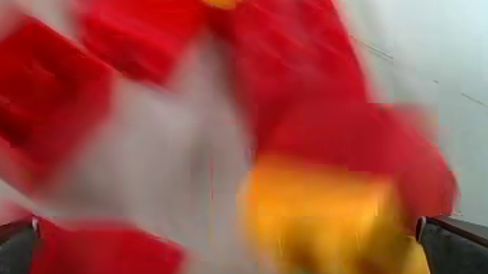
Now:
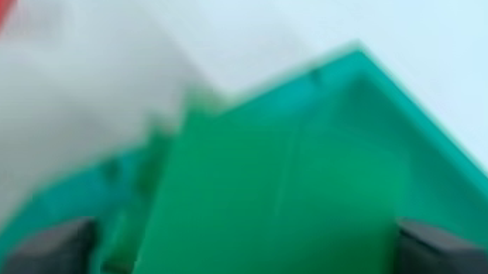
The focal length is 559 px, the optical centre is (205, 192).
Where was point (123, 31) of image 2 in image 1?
out of view
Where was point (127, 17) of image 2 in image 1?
out of view
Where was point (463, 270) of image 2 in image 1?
on the gripper
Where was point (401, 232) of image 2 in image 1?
on the gripper
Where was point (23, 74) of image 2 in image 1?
out of view
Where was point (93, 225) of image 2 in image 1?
on the gripper
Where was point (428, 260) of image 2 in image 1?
on the gripper
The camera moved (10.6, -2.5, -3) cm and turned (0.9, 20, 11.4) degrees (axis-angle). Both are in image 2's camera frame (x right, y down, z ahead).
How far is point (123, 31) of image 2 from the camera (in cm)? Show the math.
Same point in image 1: out of view, so can't triangulate
Depth ≈ 29.5 cm
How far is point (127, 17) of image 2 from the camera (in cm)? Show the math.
Same point in image 1: out of view, so can't triangulate
Depth ≈ 30.3 cm
